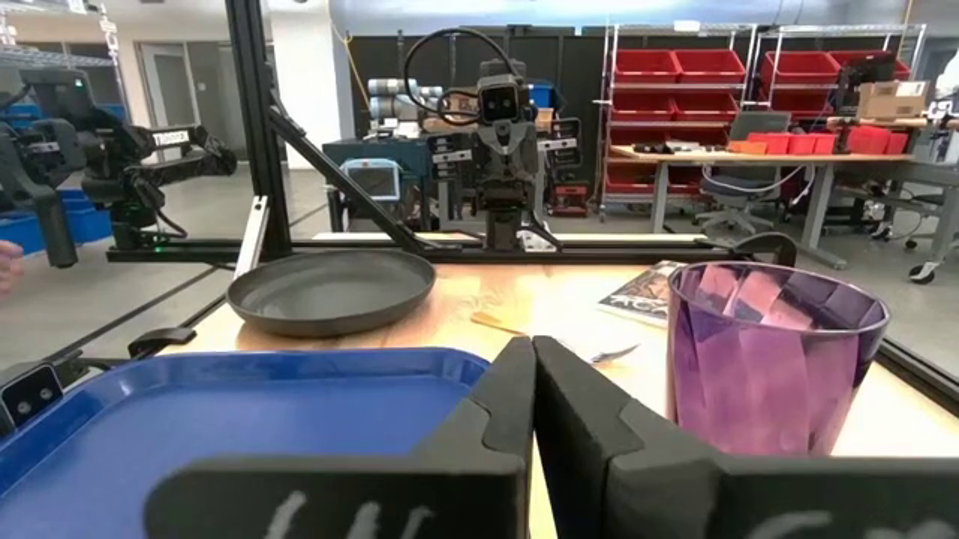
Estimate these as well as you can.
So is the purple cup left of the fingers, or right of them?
right

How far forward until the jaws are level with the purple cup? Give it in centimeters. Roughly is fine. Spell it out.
seven centimetres

